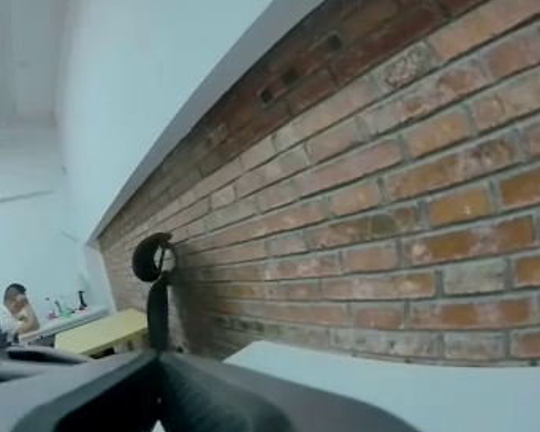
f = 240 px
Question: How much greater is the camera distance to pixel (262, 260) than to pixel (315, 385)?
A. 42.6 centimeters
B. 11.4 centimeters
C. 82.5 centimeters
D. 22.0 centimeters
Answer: D

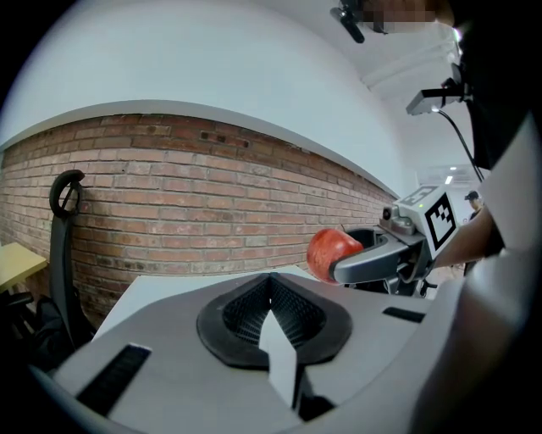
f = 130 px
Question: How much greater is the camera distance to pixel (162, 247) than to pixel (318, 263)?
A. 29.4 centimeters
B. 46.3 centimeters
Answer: A

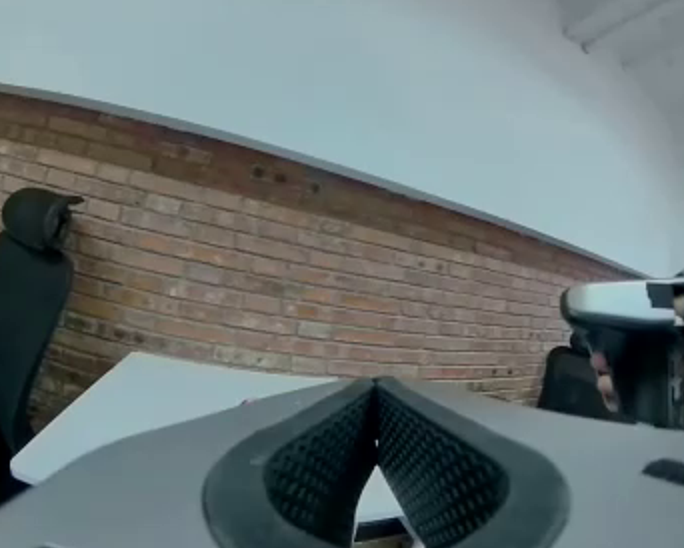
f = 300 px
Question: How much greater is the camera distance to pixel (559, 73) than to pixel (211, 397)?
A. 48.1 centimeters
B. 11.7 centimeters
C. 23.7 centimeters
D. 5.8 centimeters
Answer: A

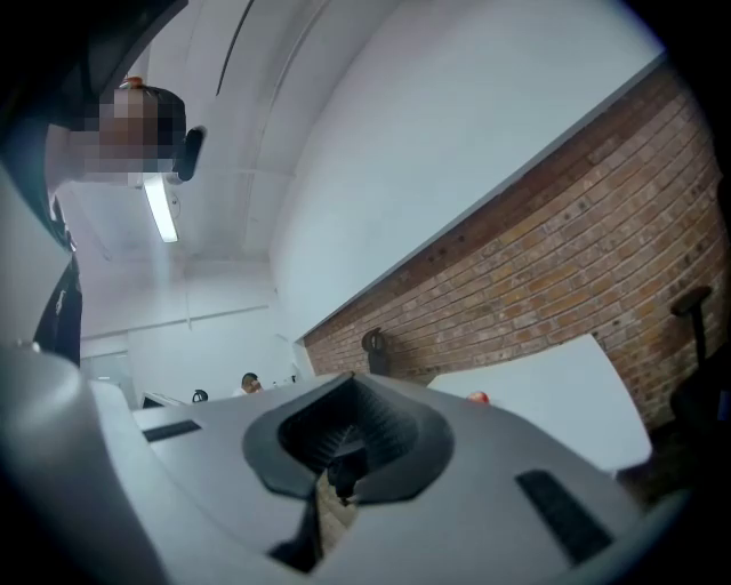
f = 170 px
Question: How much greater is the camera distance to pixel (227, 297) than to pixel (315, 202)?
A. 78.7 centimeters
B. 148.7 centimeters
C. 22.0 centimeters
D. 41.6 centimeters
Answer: A

